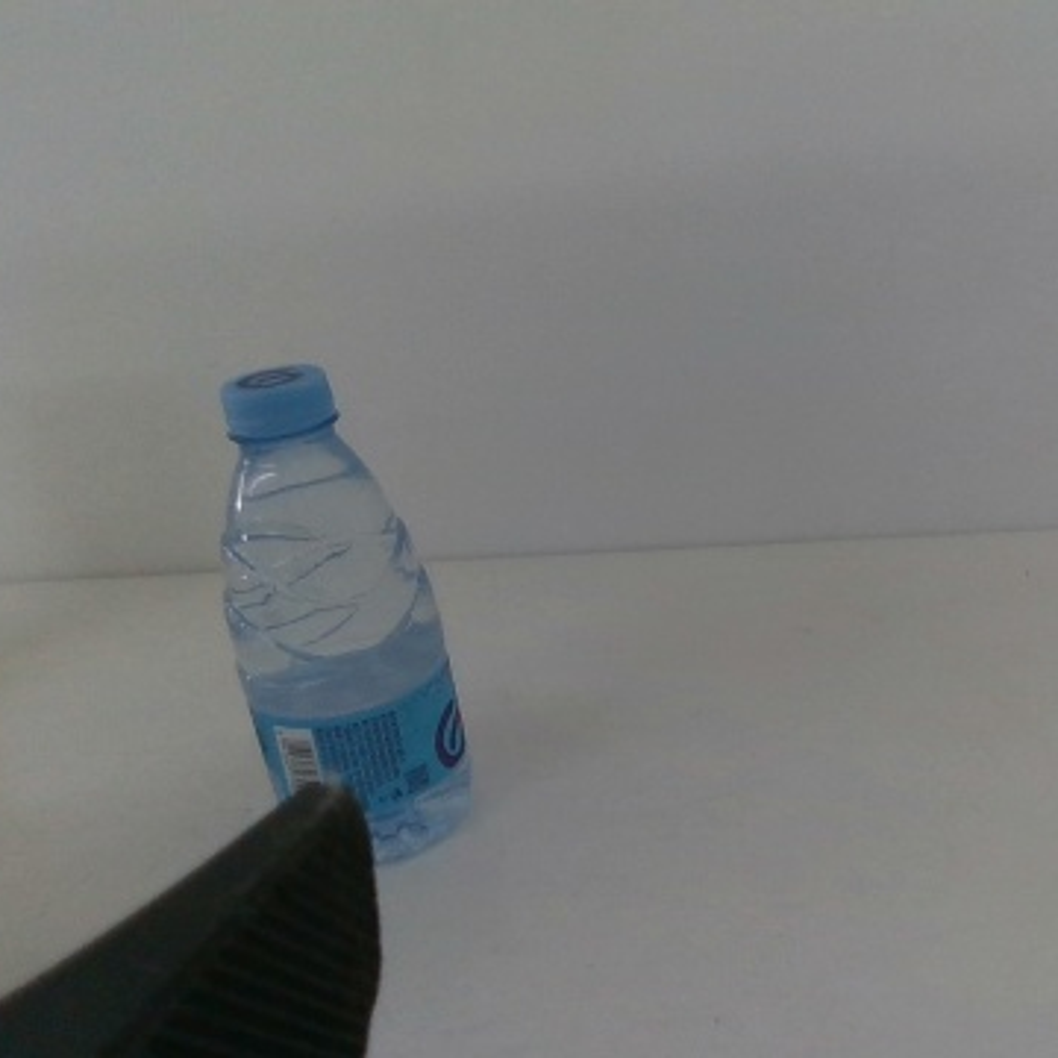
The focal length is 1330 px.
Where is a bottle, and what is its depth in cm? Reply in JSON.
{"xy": [345, 674], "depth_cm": 41.3}
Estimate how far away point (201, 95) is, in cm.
58.9
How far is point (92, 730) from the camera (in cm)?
53.8
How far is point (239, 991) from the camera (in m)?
0.089
